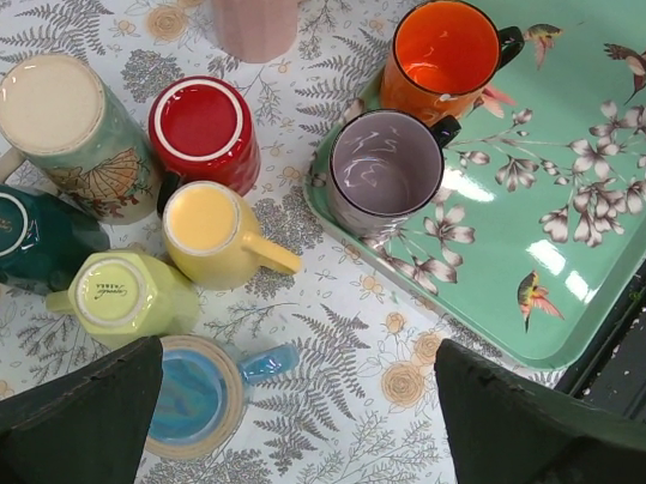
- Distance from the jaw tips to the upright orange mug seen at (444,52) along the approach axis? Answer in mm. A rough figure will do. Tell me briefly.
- Close to 359 mm.
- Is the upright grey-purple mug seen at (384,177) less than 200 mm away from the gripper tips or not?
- Nope.
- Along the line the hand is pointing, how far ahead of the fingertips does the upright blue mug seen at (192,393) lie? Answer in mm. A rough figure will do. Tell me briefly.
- About 67 mm, forward only.
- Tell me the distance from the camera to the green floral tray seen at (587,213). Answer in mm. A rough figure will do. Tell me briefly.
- I'd say 453 mm.
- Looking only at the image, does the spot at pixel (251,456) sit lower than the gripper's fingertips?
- Yep.
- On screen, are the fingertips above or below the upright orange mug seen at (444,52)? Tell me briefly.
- The fingertips appear below the upright orange mug seen at (444,52) in the picture.
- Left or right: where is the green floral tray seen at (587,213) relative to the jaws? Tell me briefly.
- Right, no doubt.
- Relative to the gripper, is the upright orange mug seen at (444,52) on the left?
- Nope.
